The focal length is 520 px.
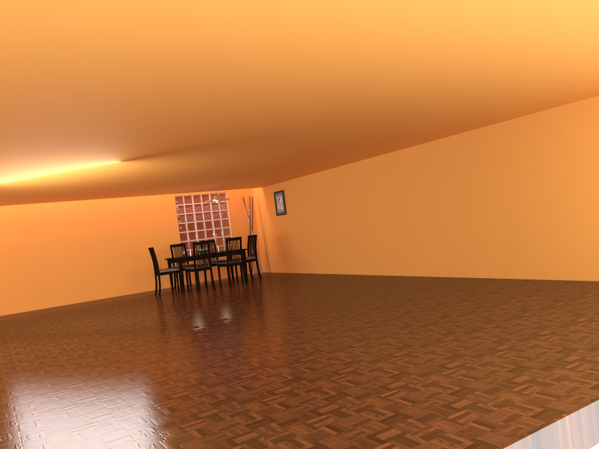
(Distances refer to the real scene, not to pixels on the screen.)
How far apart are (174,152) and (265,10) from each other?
3.19m

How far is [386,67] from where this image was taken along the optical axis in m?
3.03

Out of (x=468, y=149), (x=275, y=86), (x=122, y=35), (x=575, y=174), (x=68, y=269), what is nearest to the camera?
(x=122, y=35)

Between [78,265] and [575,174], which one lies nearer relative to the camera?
[575,174]

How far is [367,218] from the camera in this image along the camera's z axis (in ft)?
25.3

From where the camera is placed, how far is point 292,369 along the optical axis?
312cm

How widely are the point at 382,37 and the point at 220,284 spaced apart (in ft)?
22.7

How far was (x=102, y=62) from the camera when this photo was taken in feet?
7.87

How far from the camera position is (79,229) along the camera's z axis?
8.97 m

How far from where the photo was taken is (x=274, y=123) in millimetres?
4251

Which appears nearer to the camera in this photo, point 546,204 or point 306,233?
point 546,204

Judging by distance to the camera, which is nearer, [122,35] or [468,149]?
[122,35]

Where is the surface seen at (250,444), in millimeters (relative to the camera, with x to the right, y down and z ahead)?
(-198, 889, 2100)

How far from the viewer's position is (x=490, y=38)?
8.93 ft

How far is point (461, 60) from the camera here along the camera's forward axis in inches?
121

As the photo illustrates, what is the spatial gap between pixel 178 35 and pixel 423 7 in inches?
41.1

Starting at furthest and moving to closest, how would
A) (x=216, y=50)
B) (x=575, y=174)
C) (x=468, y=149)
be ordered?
(x=468, y=149), (x=575, y=174), (x=216, y=50)

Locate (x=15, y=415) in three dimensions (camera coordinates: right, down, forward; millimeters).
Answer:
(-1565, 1056, 2859)

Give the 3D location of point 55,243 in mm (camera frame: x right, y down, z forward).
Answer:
(-4113, 321, 8757)

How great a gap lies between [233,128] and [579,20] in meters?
2.57

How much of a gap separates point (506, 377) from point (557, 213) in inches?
127

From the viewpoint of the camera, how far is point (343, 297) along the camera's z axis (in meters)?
5.85

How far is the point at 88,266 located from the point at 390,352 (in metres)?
7.15
